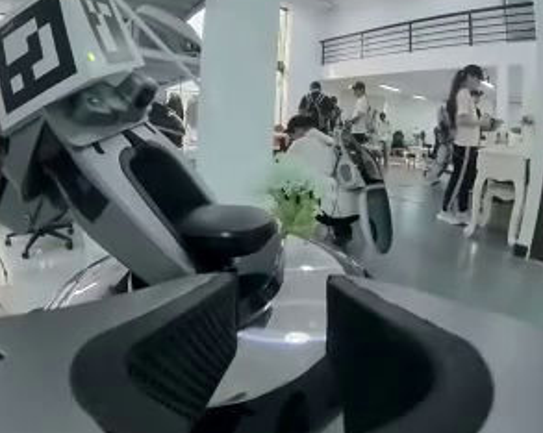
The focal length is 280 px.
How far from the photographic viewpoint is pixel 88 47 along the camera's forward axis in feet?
0.351

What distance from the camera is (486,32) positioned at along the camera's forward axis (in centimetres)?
390.7

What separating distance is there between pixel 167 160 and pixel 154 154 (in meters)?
0.011

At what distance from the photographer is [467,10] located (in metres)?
3.970

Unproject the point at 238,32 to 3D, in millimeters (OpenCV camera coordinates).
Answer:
(-133, -675, 887)

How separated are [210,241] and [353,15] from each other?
798.9 centimetres

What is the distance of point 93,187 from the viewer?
13.1 cm

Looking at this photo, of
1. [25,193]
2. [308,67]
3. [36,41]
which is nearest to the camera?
[36,41]

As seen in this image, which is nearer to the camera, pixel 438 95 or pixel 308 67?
pixel 438 95

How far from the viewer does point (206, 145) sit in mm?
1042

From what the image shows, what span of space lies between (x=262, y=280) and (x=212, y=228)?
43 mm

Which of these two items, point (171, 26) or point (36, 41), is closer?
point (36, 41)

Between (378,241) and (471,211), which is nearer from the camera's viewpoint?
(378,241)

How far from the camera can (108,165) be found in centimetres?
13.8

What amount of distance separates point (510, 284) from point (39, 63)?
2.181 metres

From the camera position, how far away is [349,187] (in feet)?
5.451

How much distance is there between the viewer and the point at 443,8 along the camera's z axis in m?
4.305

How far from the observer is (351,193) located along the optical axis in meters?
1.696

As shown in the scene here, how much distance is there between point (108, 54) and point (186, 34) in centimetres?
125.0

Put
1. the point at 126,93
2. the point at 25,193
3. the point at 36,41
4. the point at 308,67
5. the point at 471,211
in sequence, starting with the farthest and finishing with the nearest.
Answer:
the point at 308,67 → the point at 471,211 → the point at 126,93 → the point at 25,193 → the point at 36,41

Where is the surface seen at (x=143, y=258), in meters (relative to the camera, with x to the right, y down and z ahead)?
(-0.065, 0.023, 0.142)

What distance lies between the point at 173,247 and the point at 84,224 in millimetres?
50

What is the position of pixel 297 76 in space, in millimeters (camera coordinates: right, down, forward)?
(659, -3534, 6505)
